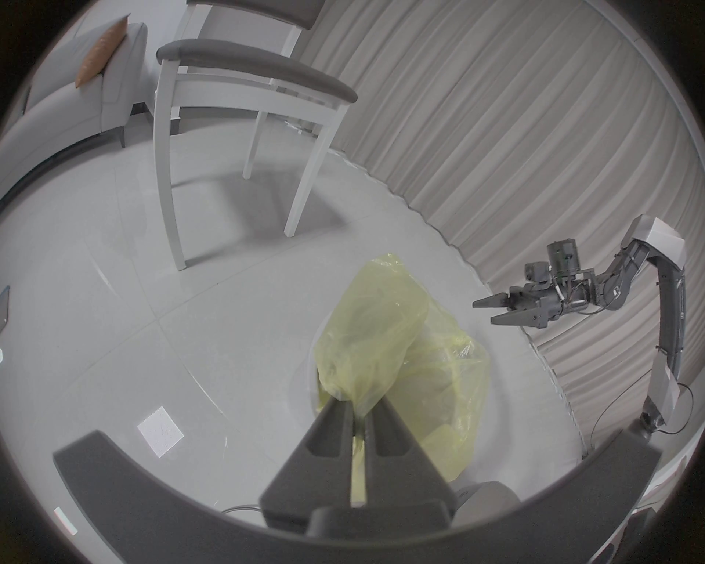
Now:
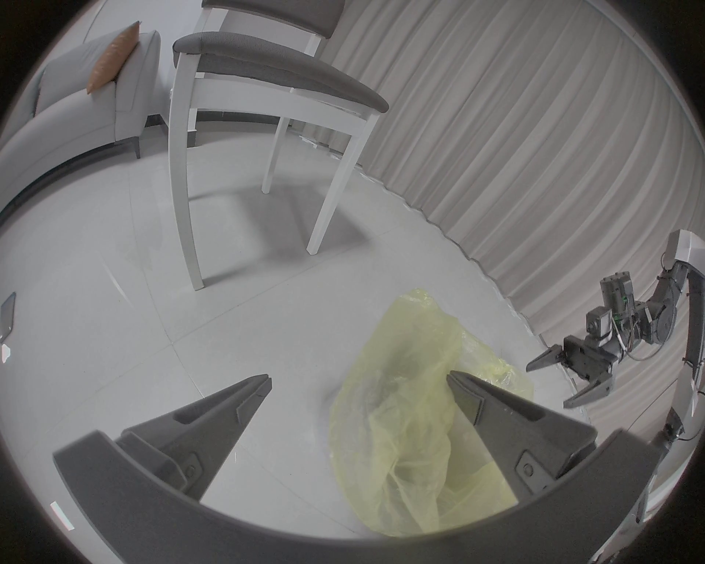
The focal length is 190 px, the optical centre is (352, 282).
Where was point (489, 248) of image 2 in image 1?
[469, 235]
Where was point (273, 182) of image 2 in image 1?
[254, 168]
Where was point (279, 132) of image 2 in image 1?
[259, 121]
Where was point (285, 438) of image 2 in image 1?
[259, 404]
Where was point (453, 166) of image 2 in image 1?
[435, 153]
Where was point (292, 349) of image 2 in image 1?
[267, 323]
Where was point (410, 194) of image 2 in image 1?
[393, 181]
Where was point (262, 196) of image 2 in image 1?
[243, 182]
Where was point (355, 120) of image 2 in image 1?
[326, 111]
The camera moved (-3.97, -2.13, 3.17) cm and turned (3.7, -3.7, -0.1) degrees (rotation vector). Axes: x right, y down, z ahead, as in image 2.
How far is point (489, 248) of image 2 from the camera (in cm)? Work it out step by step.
Match in image 1: (469, 235)
Lens distortion: too large to triangulate
Depth ≈ 112.5 cm
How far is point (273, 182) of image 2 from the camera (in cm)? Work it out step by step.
Match in image 1: (254, 168)
Lens distortion: too large to triangulate
Depth ≈ 75.2 cm
